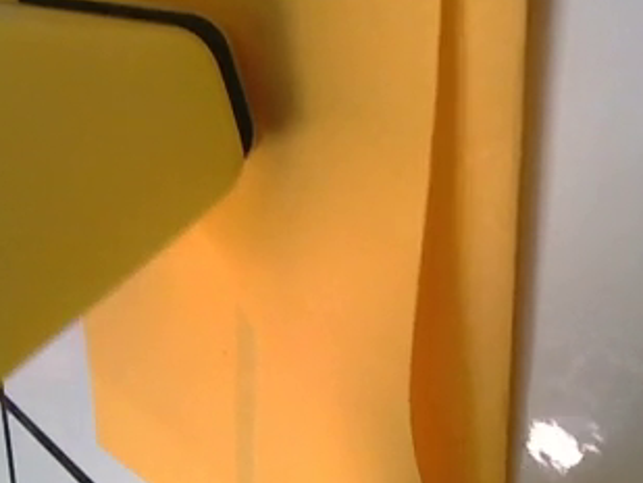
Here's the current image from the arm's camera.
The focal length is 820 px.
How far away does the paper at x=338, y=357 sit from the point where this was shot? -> Approx. 3.7 in.
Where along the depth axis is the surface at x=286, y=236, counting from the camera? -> Approx. 3.8 in.
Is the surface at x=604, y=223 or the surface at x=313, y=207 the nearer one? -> The surface at x=604, y=223.
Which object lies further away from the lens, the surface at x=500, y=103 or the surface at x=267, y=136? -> The surface at x=267, y=136.
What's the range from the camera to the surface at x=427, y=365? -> Approx. 3.2 in.
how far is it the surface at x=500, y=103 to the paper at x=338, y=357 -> Approx. 1.4 in.
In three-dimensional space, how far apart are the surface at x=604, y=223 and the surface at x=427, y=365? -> Approx. 1.0 in.
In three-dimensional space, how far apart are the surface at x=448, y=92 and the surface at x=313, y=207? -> Approx. 0.9 in.
